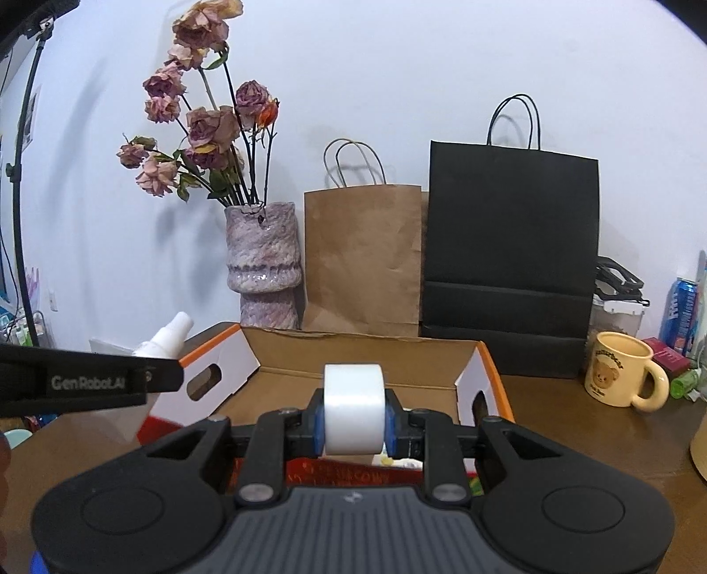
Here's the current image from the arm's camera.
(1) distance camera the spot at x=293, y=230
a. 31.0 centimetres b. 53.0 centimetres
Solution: b. 53.0 centimetres
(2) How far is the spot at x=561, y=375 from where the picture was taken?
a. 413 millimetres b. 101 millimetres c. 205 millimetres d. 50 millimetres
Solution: a. 413 millimetres
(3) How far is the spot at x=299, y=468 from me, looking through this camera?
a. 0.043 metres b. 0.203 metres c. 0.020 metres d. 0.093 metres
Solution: b. 0.203 metres
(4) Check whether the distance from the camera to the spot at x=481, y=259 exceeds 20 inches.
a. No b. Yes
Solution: a. No
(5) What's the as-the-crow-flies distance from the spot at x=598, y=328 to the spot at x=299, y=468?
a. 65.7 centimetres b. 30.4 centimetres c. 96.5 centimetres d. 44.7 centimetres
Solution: d. 44.7 centimetres
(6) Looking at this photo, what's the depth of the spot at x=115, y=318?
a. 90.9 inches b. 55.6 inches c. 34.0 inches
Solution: c. 34.0 inches
